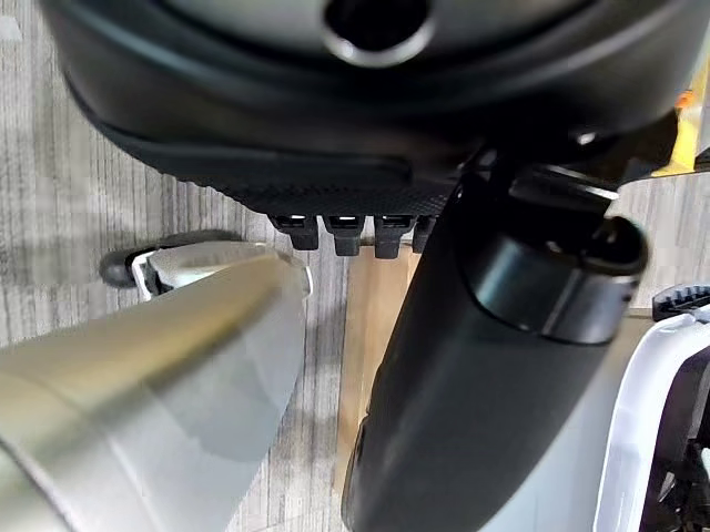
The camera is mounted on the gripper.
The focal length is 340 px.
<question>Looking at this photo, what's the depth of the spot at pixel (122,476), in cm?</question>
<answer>9.8 cm</answer>
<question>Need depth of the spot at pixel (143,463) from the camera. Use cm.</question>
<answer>10.3 cm</answer>
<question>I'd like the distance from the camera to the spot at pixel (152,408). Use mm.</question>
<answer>80 mm</answer>
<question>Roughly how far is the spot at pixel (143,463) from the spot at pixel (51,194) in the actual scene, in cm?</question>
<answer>56.0 cm</answer>
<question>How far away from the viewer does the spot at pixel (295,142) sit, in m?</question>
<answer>0.051 m</answer>
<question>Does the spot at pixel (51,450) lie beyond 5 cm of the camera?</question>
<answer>yes</answer>
